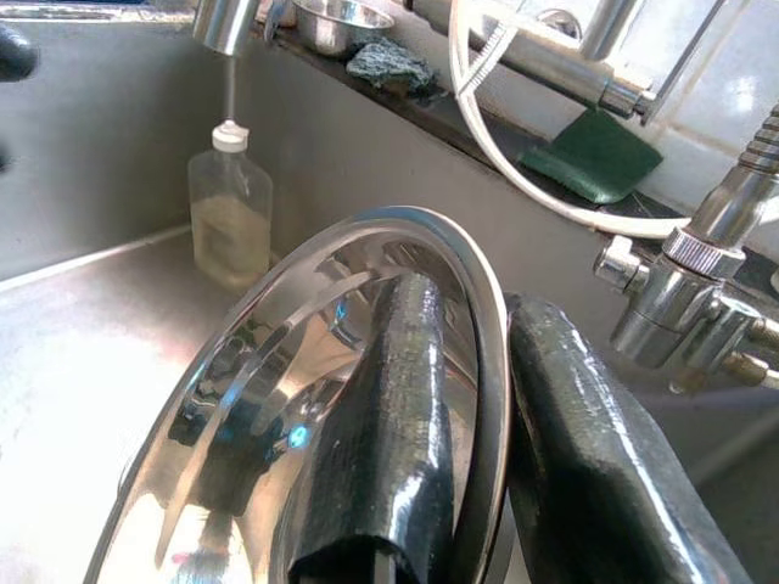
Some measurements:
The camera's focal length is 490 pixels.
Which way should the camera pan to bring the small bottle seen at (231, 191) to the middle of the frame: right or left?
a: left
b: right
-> a
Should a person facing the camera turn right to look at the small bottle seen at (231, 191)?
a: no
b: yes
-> b
